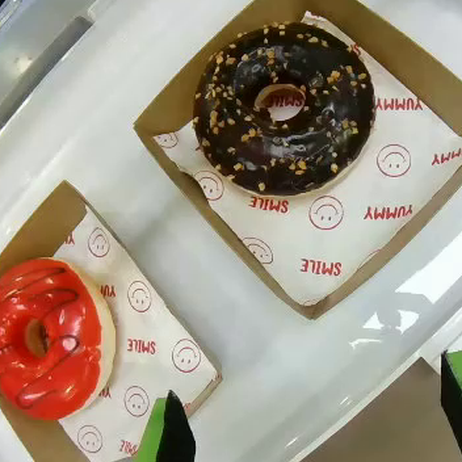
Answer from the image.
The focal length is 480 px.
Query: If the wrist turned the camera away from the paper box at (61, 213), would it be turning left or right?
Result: right
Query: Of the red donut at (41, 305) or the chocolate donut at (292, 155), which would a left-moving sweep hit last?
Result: the red donut
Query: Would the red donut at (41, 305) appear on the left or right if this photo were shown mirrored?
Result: right
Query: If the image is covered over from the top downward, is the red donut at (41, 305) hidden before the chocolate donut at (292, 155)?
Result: no
